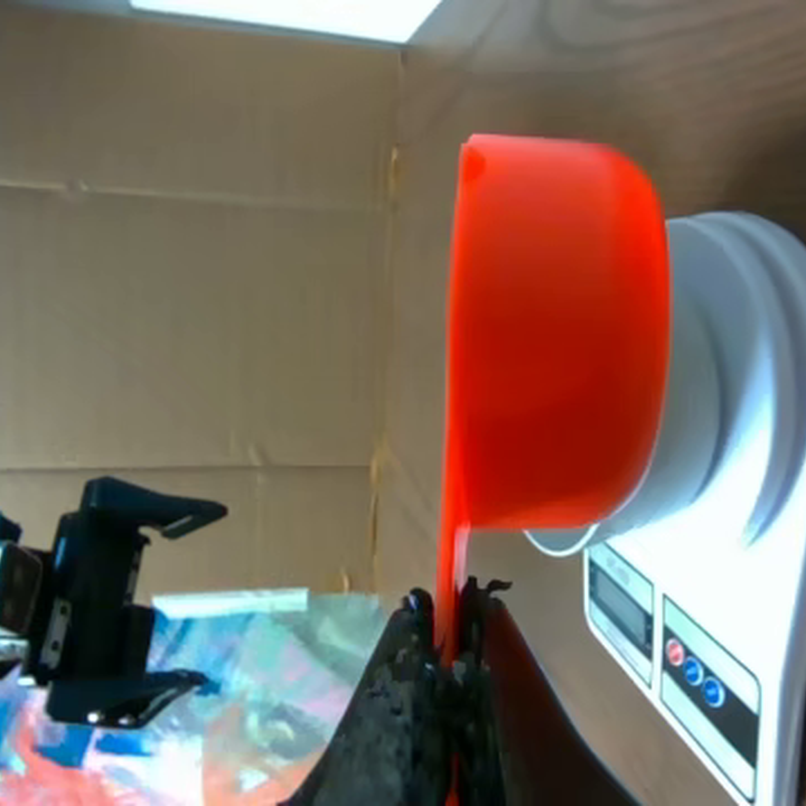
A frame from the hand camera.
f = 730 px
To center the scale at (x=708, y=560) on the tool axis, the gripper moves 11.0 cm right and 10.6 cm down.
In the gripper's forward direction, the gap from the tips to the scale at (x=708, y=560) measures 16.4 cm.
